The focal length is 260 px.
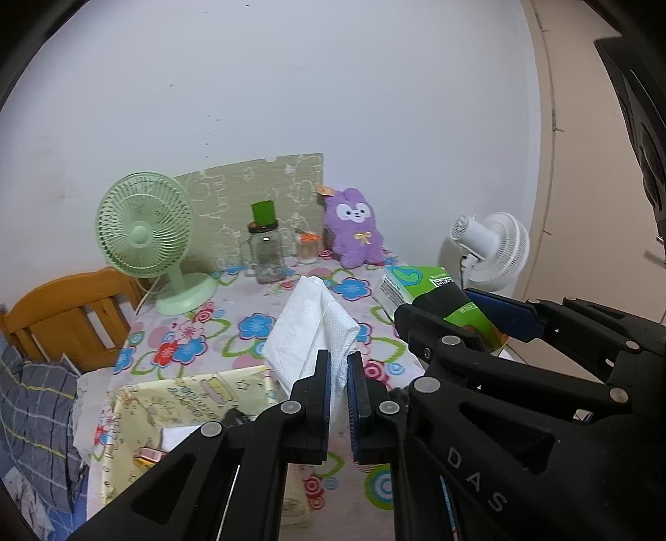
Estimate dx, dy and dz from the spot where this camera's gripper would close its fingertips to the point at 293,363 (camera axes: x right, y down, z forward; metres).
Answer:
(-0.024, 0.007, 0.011)

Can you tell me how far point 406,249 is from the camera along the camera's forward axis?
860 millimetres

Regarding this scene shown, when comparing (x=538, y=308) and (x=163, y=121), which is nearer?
(x=538, y=308)

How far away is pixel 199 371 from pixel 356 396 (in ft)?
1.243

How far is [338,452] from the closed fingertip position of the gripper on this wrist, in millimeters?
200

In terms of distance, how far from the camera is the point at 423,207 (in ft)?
2.612

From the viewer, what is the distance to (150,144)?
1.436 ft

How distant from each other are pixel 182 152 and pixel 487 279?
0.963 meters

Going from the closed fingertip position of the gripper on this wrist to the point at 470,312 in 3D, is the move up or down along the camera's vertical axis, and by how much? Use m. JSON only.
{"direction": "up", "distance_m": 0.024}

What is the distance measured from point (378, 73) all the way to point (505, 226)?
2.048 ft

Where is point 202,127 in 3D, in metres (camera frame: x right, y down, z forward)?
(-0.326, -0.402, 0.474)

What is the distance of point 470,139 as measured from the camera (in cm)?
71.0

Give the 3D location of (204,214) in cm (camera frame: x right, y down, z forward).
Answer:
(-34.4, -20.1, 59.0)

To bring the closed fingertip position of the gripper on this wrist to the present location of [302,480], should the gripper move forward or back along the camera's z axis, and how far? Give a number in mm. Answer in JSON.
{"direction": "forward", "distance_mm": 97}

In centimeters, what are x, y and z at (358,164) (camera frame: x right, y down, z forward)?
(6.6, -35.7, 65.9)

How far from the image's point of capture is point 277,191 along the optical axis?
62.9 centimetres

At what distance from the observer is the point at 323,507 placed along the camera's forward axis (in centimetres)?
19.8

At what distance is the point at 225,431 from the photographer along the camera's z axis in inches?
2.54

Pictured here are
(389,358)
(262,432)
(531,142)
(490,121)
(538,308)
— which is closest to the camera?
(262,432)

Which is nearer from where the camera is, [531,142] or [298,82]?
[298,82]

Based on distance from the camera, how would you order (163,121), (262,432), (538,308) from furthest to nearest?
(163,121) > (538,308) > (262,432)

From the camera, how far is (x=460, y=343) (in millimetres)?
80

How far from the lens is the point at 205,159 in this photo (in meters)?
0.520

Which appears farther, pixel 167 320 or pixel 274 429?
pixel 167 320

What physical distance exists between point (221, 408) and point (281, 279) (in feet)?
1.267

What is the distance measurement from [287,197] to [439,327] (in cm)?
63.4

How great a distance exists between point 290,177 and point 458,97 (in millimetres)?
648
